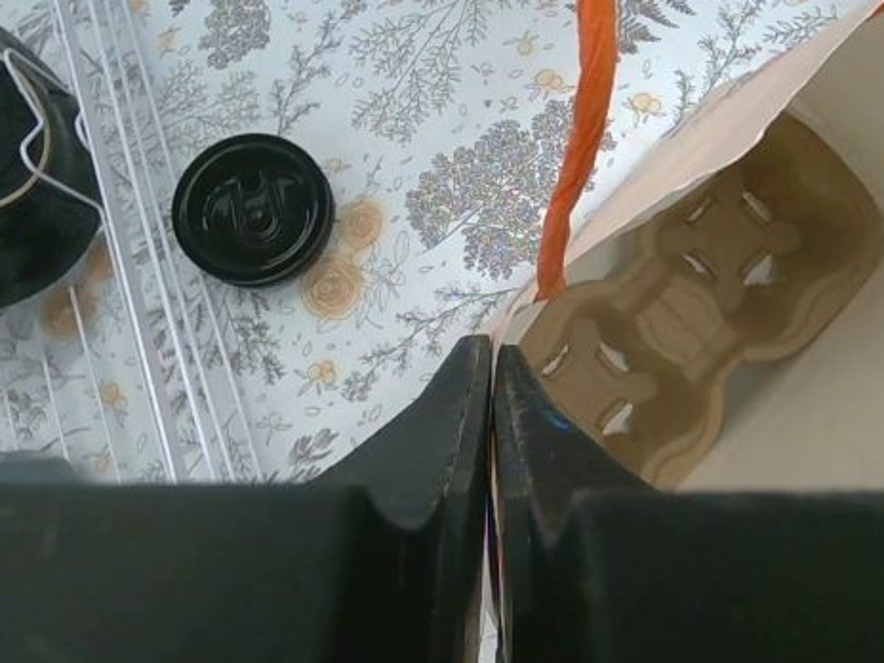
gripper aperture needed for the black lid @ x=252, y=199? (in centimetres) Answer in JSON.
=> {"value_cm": 8.8}
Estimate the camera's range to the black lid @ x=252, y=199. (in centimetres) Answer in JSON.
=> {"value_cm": 44.5}
